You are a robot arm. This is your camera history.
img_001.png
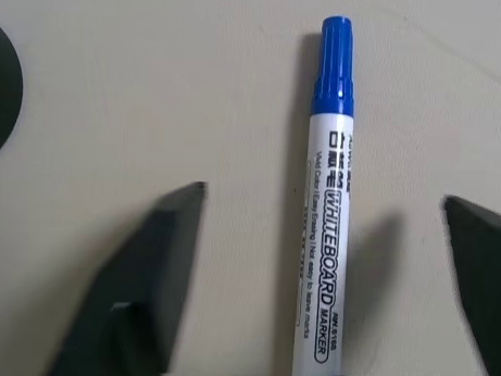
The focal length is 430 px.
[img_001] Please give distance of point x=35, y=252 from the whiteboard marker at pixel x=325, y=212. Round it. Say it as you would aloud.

nine centimetres

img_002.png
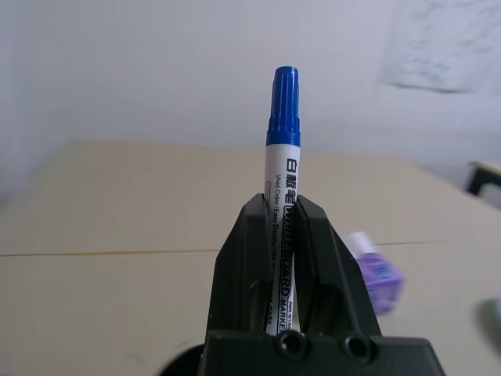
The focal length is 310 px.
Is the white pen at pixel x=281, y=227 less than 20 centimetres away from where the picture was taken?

yep

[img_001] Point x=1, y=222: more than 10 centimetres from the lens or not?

yep

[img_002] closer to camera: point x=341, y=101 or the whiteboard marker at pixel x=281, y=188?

the whiteboard marker at pixel x=281, y=188

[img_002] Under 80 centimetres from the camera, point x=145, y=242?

yep

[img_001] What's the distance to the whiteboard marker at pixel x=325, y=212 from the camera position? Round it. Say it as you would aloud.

thirteen centimetres

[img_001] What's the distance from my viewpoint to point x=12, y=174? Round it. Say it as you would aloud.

fourteen centimetres

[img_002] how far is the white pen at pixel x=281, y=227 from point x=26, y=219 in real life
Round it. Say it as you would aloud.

fifty-four centimetres

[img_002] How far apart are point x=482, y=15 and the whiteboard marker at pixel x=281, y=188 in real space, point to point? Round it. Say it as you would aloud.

one hundred thirty-one centimetres

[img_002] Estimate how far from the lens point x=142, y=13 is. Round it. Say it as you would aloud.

eighty-two centimetres

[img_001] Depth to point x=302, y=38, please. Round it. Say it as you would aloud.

fourteen centimetres

